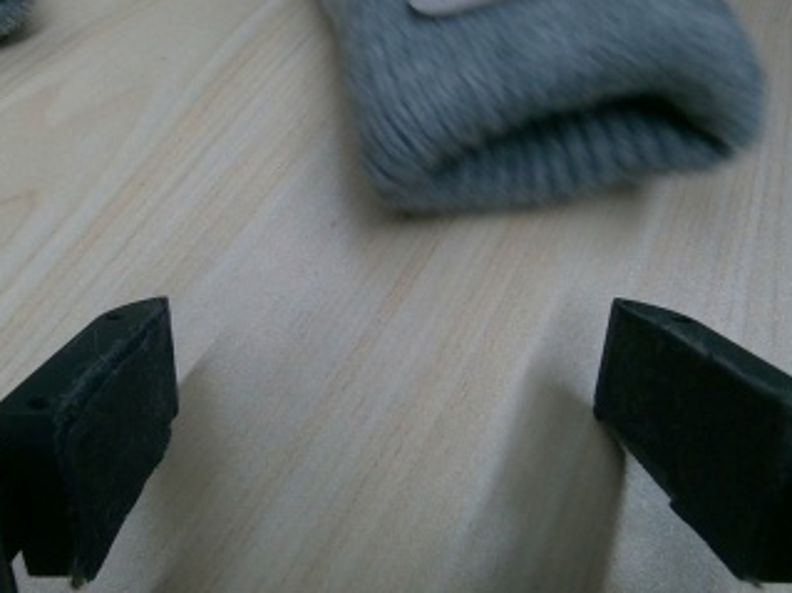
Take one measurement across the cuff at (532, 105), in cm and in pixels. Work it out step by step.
Real span ≈ 7.7 cm
Endpoints: (351, 105), (763, 105)
Span in the image = 763 − 351 = 412 px
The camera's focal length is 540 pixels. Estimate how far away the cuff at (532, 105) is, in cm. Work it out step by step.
Distance from the camera = focal length × real span / span in the image = 540 × 7.7 / 412 = 10.1 cm
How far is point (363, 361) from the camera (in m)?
0.110
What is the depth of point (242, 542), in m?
0.094
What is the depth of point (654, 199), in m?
0.129
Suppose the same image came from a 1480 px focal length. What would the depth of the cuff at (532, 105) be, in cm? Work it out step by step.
Distance from the camera = focal length × real span / span in the image = 1480 × 7.7 / 412 = 27.7 cm
